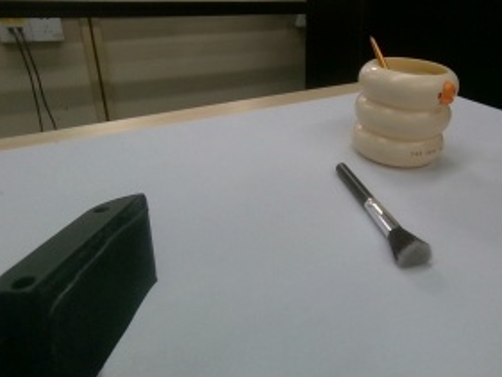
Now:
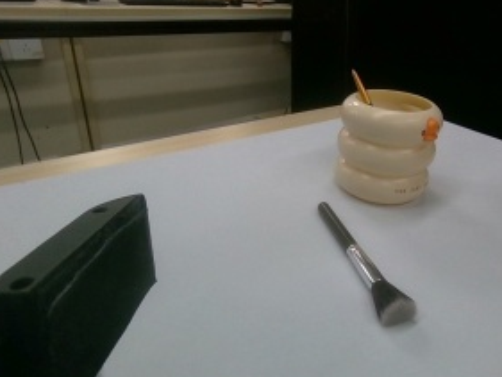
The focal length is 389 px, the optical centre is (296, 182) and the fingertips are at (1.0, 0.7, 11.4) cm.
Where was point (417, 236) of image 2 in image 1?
[432, 195]
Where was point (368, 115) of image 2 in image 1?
[386, 78]
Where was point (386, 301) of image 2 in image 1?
[403, 244]
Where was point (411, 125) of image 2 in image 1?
[428, 88]
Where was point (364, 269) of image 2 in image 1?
[381, 220]
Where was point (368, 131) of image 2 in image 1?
[386, 94]
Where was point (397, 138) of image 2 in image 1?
[414, 101]
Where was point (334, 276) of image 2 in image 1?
[352, 229]
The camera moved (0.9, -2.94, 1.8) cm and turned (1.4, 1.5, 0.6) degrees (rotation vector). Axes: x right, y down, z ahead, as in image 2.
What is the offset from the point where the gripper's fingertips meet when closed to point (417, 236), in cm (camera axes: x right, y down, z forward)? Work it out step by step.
Same point in image 1: (432, 195)
Lens distortion: small
With the camera's turn undone = (432, 195) rotated by (-1.4, -1.5, -0.6) degrees = (421, 203)
Disparity in y = 203 - 236 = -33 px
Pixels from centre = 203 - 182 = 21 px
Depth = (focal length * move down - pixels from centre * move ahead) / disparity = (389 * (-2.94) - 21 * 1.8) / (-33) = (-1143.66 - 37.8) / (-33) = -1181.46 / (-33) = 35.8 cm
Right of the camera = (x - centre x) * depth / focal length = (417 - 296) * 35.8 / 389 = 11.1 cm
Down from the camera = (y - centre y) * depth / focal length = (236 - 182) * 35.8 / 389 = 5.0 cm
Offset = (right, down, depth) - fingertips = (11.1, 5.0, 35.8) - (1.0, 0.7, 11.4) = (10.1, 4.3, 24.4) cm
Between the fingers? no
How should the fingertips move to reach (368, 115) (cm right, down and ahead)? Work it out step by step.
Same point in image 1: (386, 78)
Lens distortion: small
With the camera's turn undone = (386, 78) rotated by (-1.4, -1.5, -0.6) degrees = (374, 88)
Disparity in y = 88 - 115 = -27 px
Pixels from centre = 88 - 182 = -94 px
Depth = (focal length * move down - pixels from centre * move ahead) / disparity = (389 * (-2.94) - (-94) * 1.8) / (-27) = (-1143.66 - (-169.2)) / (-27) = -974.46 / (-27) = 36.1 cm
Right of the camera = (x - centre x) * depth / focal length = (368 - 296) * 36.1 / 389 = 6.7 cm
Down from the camera = (y - centre y) * depth / focal length = (115 - 182) * 36.1 / 389 = -6.2 cm
Offset = (right, down, depth) - fingertips = (6.7, -6.2, 36.1) - (1.0, 0.7, 11.4) = (5.7, -6.9, 24.7) cm
Between the fingers? no
